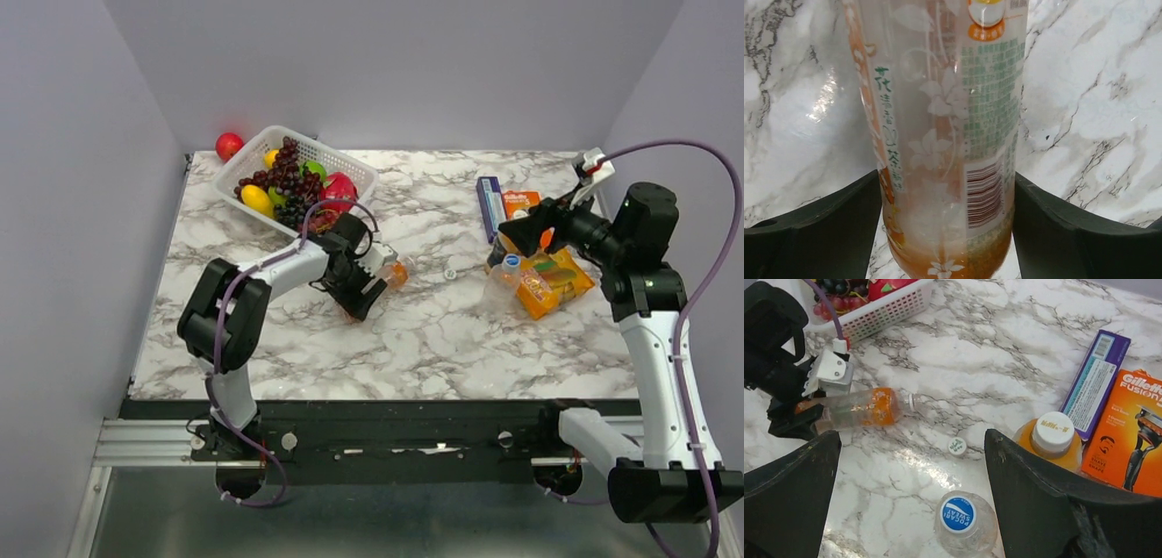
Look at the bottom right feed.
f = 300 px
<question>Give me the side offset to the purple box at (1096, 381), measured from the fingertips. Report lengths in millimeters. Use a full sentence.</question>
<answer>The off-center distance of the purple box at (1096, 381) from the gripper centerline is 261 millimeters to the right.</answer>
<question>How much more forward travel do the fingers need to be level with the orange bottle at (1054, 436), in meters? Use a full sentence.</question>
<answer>Along the gripper's pointing direction, the orange bottle at (1054, 436) lies ahead of the fingertips by 0.048 meters.</answer>
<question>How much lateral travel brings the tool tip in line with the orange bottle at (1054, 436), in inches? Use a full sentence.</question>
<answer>The left/right displacement of the orange bottle at (1054, 436) relative to the tool tip is 4.4 inches to the right.</answer>
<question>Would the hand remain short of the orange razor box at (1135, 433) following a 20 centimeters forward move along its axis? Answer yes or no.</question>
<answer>No</answer>
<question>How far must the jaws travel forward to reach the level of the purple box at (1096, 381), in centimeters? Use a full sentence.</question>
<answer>The forward offset of the purple box at (1096, 381) from the gripper's fingertips along the gripper's axis is 21.5 centimeters.</answer>
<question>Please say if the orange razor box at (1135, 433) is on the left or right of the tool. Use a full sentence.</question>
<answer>To reach the orange razor box at (1135, 433), the hand has to go right.</answer>
